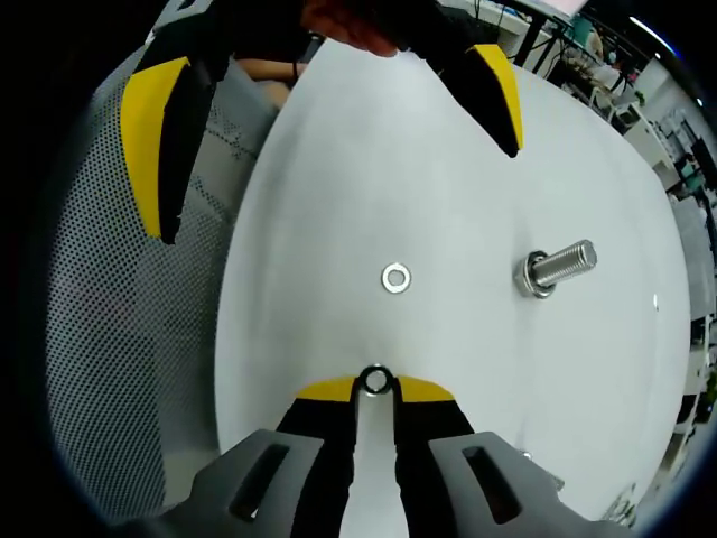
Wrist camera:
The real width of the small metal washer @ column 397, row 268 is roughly 1.9 cm.
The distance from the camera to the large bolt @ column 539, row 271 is 13.3 cm.
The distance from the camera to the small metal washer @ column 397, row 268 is 15.5 cm.
